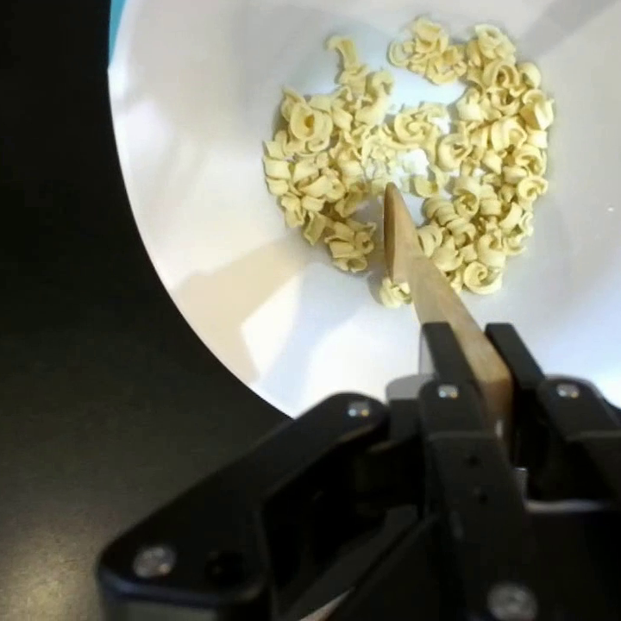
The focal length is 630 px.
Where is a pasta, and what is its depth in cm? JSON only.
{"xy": [494, 172], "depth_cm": 38.0}
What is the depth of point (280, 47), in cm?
34.1
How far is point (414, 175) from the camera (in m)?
0.395
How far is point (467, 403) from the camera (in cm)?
12.4
